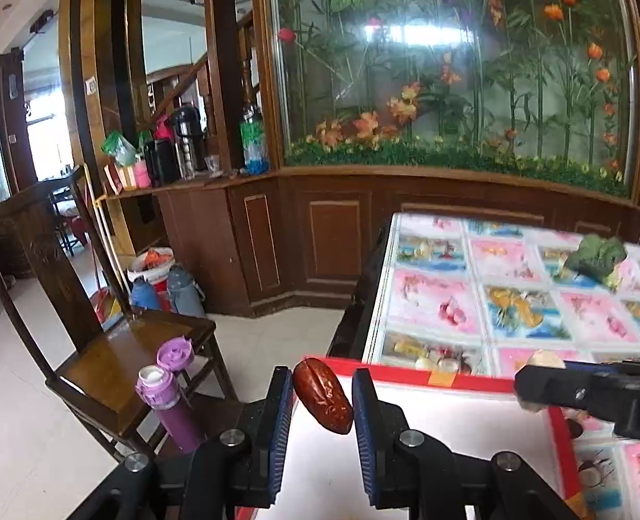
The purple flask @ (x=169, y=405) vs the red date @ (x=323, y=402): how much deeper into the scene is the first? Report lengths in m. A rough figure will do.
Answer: Close to 0.31 m.
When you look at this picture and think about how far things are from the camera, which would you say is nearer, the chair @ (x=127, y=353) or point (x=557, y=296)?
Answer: The nearer one is point (x=557, y=296).
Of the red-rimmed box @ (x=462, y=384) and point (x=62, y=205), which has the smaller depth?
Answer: It's the red-rimmed box @ (x=462, y=384).
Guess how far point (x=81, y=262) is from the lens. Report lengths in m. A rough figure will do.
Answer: Approximately 2.56 m.
